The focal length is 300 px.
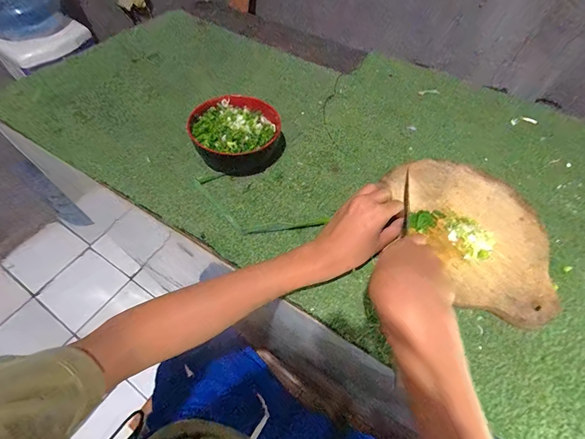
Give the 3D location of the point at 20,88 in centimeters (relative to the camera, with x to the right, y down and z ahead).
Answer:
(-50.2, -24.2, 55.6)

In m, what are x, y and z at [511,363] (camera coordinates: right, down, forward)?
(0.248, 0.163, 0.342)

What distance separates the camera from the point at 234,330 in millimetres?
638

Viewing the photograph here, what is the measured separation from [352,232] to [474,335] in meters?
0.188

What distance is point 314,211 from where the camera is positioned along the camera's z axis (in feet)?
1.478

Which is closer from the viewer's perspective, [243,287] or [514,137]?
[243,287]

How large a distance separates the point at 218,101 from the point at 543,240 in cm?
52.1

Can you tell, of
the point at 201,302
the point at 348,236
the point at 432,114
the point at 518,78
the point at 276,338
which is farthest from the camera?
the point at 518,78

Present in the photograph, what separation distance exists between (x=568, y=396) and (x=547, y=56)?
3.975ft

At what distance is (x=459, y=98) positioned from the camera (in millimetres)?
609

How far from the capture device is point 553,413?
0.318 meters

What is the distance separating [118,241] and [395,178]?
1496 millimetres

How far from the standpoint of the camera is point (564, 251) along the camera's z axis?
427 millimetres

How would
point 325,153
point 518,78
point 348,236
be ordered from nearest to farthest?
1. point 348,236
2. point 325,153
3. point 518,78

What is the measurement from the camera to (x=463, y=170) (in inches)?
18.87

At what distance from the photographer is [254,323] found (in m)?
0.645

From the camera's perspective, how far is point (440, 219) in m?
0.421

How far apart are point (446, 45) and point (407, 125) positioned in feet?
3.013

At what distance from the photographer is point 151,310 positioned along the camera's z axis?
32.1 cm

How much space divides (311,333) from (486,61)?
1.219 metres

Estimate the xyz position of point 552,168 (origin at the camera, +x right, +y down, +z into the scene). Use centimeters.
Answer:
(43.9, -8.6, 50.8)

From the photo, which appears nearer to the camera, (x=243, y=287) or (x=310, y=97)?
(x=243, y=287)

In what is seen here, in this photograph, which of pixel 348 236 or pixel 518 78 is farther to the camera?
pixel 518 78
